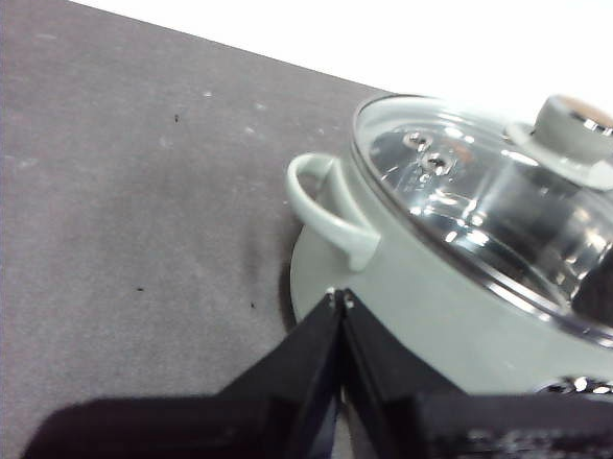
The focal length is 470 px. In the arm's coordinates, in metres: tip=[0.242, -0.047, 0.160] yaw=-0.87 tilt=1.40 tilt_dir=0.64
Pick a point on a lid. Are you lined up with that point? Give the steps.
Lid: at (502, 209)
Where the gripper would land, going straight down: below the image
Gap right in the image: about 0.155 m
Gap up in the image: about 0.222 m
Image right, in the arm's axes = (cos(yaw), sin(yaw)) = (cos(-0.87), sin(-0.87)) = (0.645, -0.764)
Image up, in the arm's axes = (-sin(yaw), cos(yaw)) = (0.764, 0.645)
Move = gap right * image right + gap up * image up = 0.155 * (0.645, -0.764) + 0.222 * (0.764, 0.645) = (0.270, 0.025) m
New position = tip + move = (0.242, -0.047) + (0.270, 0.025) = (0.512, -0.022) m
Length of the move = sqrt(0.270^2 + 0.025^2) = 0.271 m
Lined up (within 0.02 m)? 0.271 >= 0.02, so no
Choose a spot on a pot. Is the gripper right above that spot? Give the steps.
Pot: at (489, 234)
Where the gripper would land, going straight down: below the image
Gap right in the image: about 0.153 m
Gap up in the image: about 0.216 m
Image right, in the arm's axes = (cos(yaw), sin(yaw)) = (cos(-0.87), sin(-0.87)) = (0.645, -0.764)
Image up, in the arm's axes = (-sin(yaw), cos(yaw)) = (0.764, 0.645)
Move = gap right * image right + gap up * image up = 0.153 * (0.645, -0.764) + 0.216 * (0.764, 0.645) = (0.264, 0.022) m
New position = tip + move = (0.242, -0.047) + (0.264, 0.022) = (0.506, -0.025) m
Length of the move = sqrt(0.264^2 + 0.022^2) = 0.265 m
Lined up (within 0.02 m)? 0.265 >= 0.02, so no
